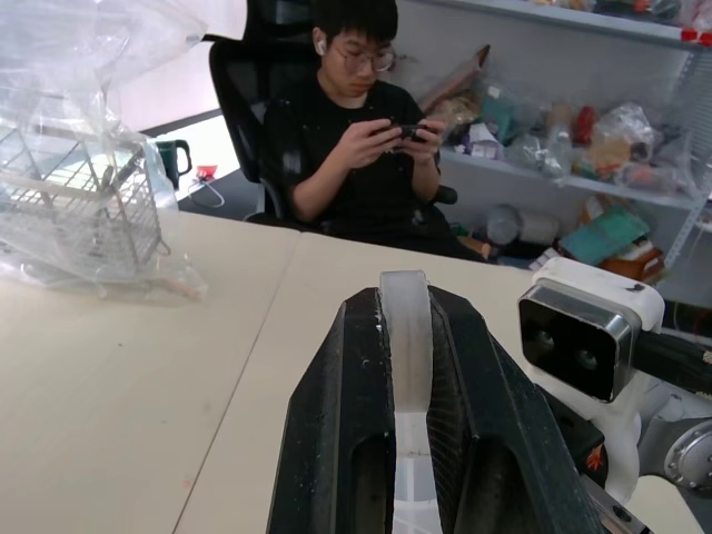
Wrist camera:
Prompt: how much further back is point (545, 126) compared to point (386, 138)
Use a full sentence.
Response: The depth of point (545, 126) minus the depth of point (386, 138) comes out to 591 mm.

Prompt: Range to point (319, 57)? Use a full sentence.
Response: Relative to the camera, point (319, 57) sits at a depth of 1036 mm.

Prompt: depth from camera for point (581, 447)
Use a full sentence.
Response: Seen from the camera, point (581, 447) lies at a depth of 161 mm.

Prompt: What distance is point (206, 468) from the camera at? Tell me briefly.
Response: The depth of point (206, 468) is 306 mm.

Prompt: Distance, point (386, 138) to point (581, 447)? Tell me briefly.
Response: The straight-line distance between point (386, 138) and point (581, 447) is 799 mm.

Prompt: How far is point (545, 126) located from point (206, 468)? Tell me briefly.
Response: Between point (545, 126) and point (206, 468), the distance is 1525 mm.

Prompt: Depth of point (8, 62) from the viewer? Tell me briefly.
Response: Measured from the camera, point (8, 62) is 332 mm away.

